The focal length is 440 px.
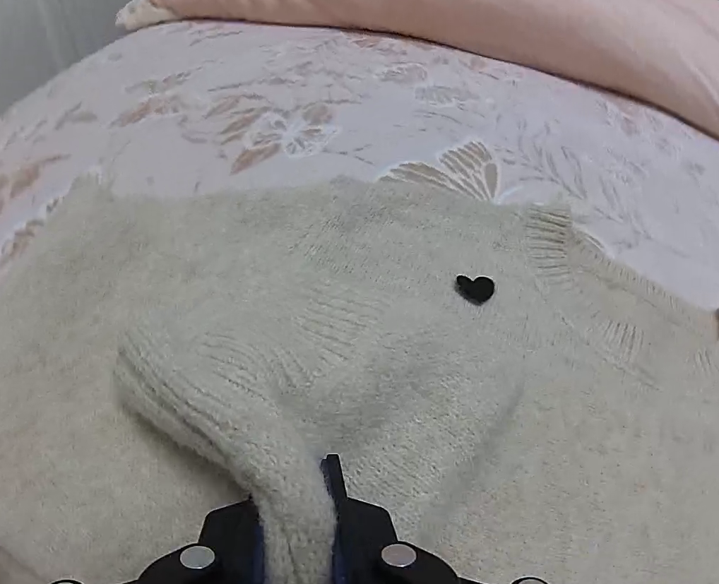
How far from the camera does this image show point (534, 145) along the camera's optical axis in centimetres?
33.0

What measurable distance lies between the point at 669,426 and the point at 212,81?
1.449ft

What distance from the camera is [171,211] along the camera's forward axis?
0.747 feet

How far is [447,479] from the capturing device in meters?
0.134

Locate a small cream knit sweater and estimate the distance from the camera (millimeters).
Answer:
[543,456], 153 millimeters

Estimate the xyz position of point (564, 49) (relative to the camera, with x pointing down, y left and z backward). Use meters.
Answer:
(-0.298, -0.252, -0.427)

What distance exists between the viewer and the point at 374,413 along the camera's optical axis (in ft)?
0.459

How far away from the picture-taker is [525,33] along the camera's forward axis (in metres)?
0.427

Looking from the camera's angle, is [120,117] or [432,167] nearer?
[432,167]

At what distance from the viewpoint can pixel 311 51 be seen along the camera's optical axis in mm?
435

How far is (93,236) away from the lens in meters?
0.209

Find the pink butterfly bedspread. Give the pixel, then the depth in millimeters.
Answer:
(296, 103), 342 millimeters

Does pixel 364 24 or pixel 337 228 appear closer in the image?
pixel 337 228

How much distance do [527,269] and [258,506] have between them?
181 mm

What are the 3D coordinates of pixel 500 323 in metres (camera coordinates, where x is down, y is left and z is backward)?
(0.013, -0.064, -0.191)

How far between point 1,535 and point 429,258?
0.744ft

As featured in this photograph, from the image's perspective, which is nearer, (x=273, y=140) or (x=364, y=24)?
(x=273, y=140)

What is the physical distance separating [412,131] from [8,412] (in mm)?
314

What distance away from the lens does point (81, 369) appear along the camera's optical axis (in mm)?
156
